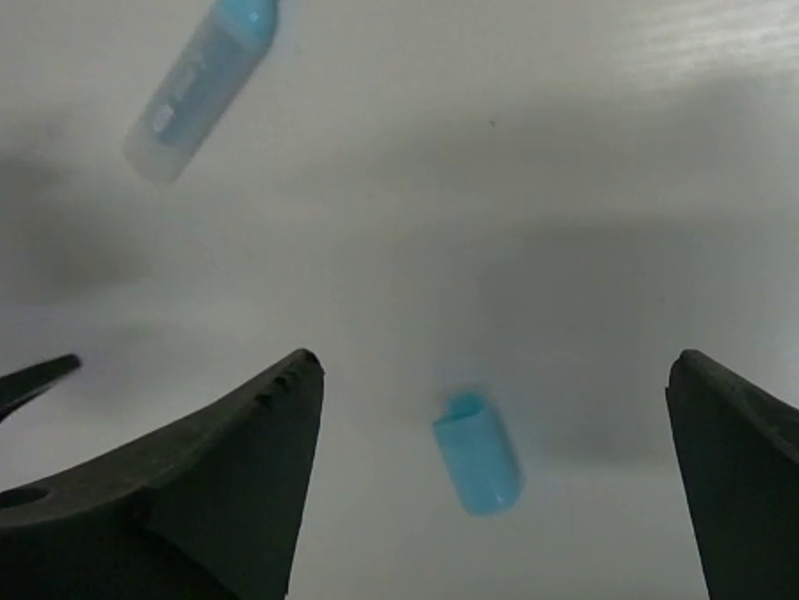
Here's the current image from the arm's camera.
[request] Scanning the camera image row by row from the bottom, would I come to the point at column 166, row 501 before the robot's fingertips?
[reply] Yes.
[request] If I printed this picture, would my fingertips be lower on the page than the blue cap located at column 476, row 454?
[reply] No.
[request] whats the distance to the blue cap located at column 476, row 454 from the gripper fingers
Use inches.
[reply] It measures 4.8 inches.
